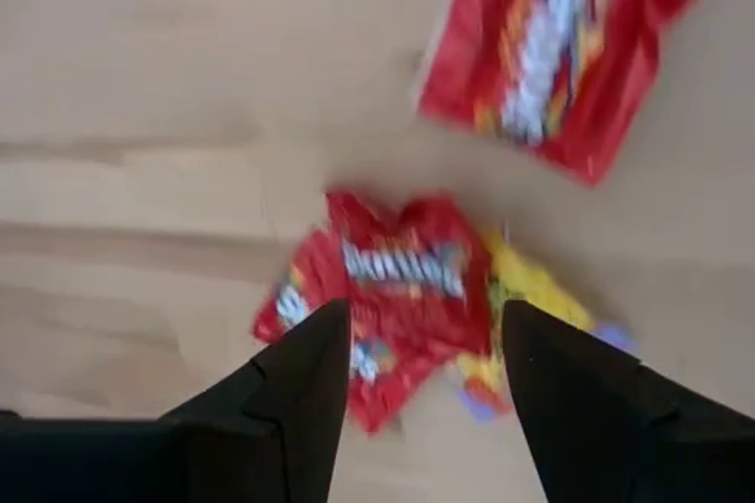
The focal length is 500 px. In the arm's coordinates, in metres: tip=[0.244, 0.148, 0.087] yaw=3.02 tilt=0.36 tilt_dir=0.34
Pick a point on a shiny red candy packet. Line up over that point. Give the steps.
Shiny red candy packet: at (559, 64)
Where the gripper would land: (490, 160)
Offset right in the image ≈ 0.019 m
Offset up in the image ≈ 0.038 m
Image right, in the arm's axes = (cos(yaw), sin(yaw)) = (cos(3.02), sin(3.02)) = (-0.993, 0.121)
Image up, in the arm's axes = (-sin(yaw), cos(yaw)) = (-0.121, -0.993)
Move = offset right * image right + offset up * image up = 0.019 * (-0.993, 0.121) + 0.038 * (-0.121, -0.993) = (-0.023, -0.035) m
Goal = tip + move = (0.244, 0.148) + (-0.023, -0.035) = (0.221, 0.113) m
Distance to move = sqrt((-0.023)^2 + (-0.035)^2) = 0.042 m
Lined up already (within 0.02 m)? 0.042 >= 0.02, so no
